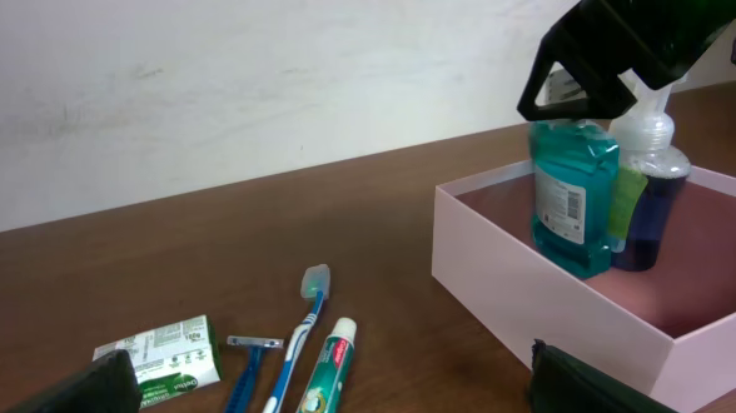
distance from fingertips to the dark blue pump bottle at (x=649, y=205) (cm): 34.6
the teal mouthwash bottle at (x=572, y=199) ahead of fingertips along the approach axis (cm): 23.8
the teal mouthwash bottle at (x=572, y=199) L/R of the fingertips: right
